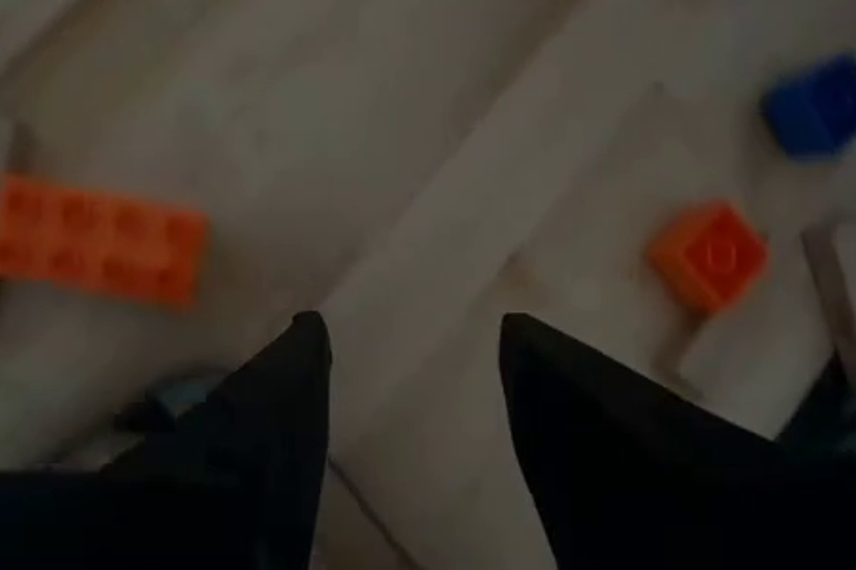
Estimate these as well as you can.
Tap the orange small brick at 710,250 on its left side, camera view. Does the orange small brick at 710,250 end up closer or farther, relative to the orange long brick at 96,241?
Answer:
farther
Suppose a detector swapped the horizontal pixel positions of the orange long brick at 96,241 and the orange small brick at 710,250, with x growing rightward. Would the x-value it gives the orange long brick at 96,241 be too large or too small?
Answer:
too large
